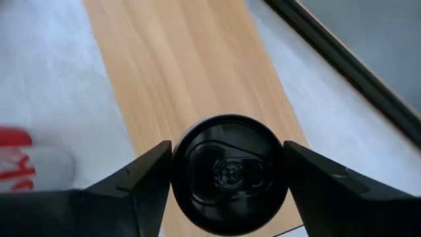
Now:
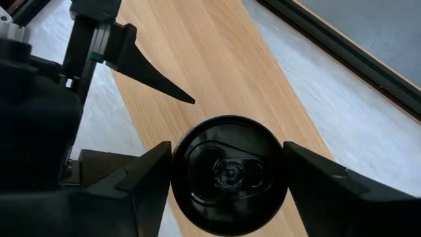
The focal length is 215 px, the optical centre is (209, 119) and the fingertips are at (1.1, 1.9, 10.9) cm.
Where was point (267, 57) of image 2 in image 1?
[260, 51]
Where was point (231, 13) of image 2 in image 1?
[230, 5]
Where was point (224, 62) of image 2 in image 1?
[218, 54]
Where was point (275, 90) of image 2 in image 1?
[265, 85]
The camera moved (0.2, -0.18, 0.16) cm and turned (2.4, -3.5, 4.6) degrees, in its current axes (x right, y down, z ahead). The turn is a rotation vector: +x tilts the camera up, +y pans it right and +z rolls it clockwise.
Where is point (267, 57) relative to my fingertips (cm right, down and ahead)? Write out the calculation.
Match in image 1: (260, 51)
Lens distortion: small
With the camera's turn undone = (260, 51) rotated by (-2.4, 3.5, -4.6) degrees = (268, 55)
Parallax in y = 55 − 57 = -2 px, too small to triangulate
Estimated depth ≈ 26.6 cm
Right of the camera = (x − centre x) × depth / focal length = (267 − 209) × 26.6 / 215 = 7.2 cm
Down from the camera = (y − centre y) × depth / focal length = (57 − 119) × 26.6 / 215 = -7.7 cm
Offset = (right, down, depth) − fingertips = (7.2, -7.7, 26.6) − (1.1, 1.9, 10.9) = (6.1, -9.6, 15.7) cm
Would the fingertips close on that exact spot? no
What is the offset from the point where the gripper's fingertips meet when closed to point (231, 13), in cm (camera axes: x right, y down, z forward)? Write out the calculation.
Match in image 1: (230, 5)
Lens distortion: small
With the camera's turn undone = (230, 5) rotated by (-2.4, 3.5, -4.6) degrees = (234, 14)
Parallax in x = 234 − 231 = 3 px, too small to triangulate
Estimated depth ≈ 28.2 cm
Right of the camera = (x − centre x) × depth / focal length = (231 − 209) × 28.2 / 215 = 2.9 cm
Down from the camera = (y − centre y) × depth / focal length = (13 − 119) × 28.2 / 215 = -13.9 cm
Offset = (right, down, depth) − fingertips = (2.9, -13.9, 28.2) − (1.1, 1.9, 10.9) = (1.8, -15.8, 17.3) cm
Would the fingertips close on that exact spot? no
